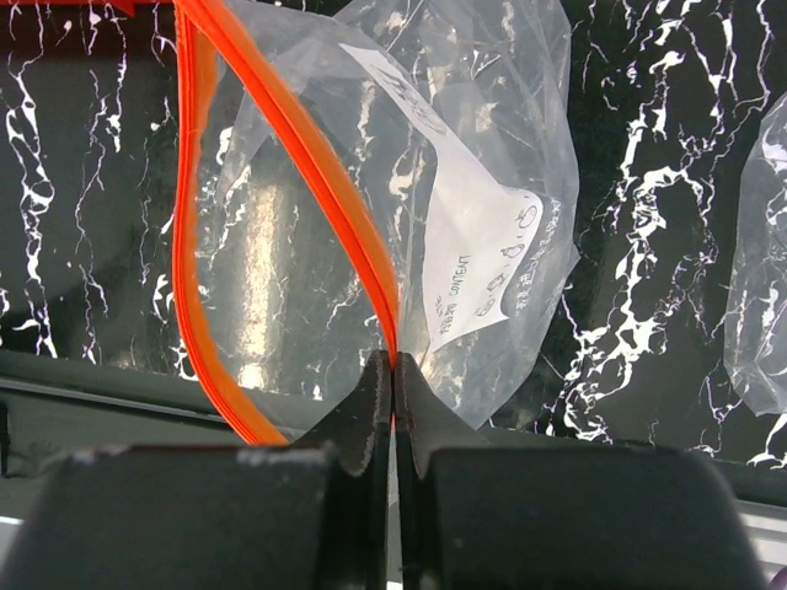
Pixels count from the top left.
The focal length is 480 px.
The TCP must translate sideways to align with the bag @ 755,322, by 27 cm to the right.
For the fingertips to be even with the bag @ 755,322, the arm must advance 13 cm.
